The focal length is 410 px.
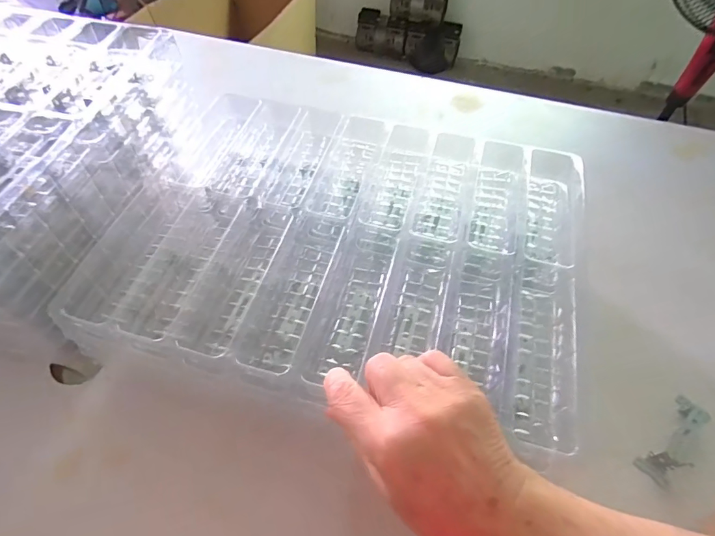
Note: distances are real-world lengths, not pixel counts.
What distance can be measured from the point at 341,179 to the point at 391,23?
230.7 cm

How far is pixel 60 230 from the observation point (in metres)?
0.38

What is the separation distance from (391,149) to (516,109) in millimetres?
397

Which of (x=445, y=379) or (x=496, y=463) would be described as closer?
(x=496, y=463)

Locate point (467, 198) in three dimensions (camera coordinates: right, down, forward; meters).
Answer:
(0.121, -0.075, 0.465)

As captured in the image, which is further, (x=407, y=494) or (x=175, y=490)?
(x=175, y=490)

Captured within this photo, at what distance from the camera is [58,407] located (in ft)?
1.36

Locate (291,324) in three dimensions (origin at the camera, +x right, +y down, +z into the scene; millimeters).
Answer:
(-60, 52, 372)

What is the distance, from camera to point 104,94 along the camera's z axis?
1.370 ft

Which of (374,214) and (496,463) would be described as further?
(374,214)

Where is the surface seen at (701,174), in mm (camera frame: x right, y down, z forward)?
(543, -147, 679)

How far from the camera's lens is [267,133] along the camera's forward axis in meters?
0.52

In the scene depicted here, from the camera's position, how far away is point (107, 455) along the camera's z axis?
0.39 m

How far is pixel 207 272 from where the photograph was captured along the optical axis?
0.40 meters

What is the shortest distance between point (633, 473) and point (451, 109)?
0.61 m

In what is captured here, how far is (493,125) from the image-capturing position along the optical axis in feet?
2.46

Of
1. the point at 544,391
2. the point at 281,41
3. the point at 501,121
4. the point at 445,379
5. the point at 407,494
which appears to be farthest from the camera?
the point at 281,41

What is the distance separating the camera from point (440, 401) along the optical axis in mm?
239

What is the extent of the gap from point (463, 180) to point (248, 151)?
25.7 centimetres

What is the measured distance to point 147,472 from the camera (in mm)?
383

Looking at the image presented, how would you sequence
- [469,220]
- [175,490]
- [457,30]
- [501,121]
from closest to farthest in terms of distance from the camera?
[175,490] → [469,220] → [501,121] → [457,30]

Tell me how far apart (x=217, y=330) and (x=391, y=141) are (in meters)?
0.30

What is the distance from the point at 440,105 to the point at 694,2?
0.61 metres
